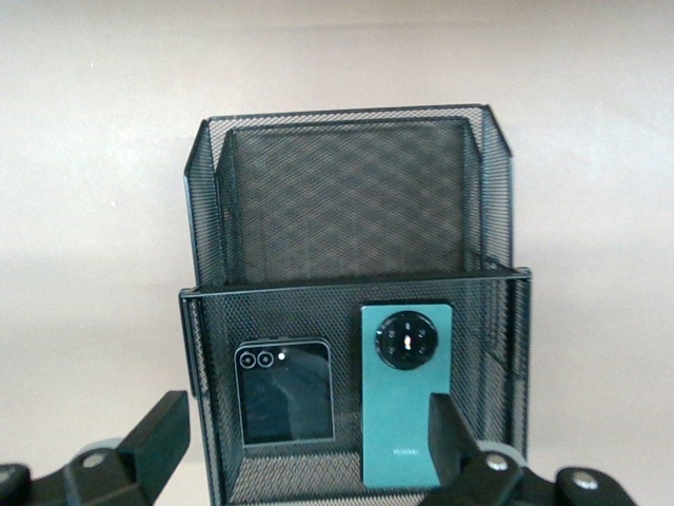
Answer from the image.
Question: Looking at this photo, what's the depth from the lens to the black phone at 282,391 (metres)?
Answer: From the viewpoint of this photo, the black phone at 282,391 is 0.310 m away.

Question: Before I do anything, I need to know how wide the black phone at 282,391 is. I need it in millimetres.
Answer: The true width of the black phone at 282,391 is 71 mm.

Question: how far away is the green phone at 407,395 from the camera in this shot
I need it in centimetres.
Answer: The z-distance from the camera to the green phone at 407,395 is 31.4 cm.

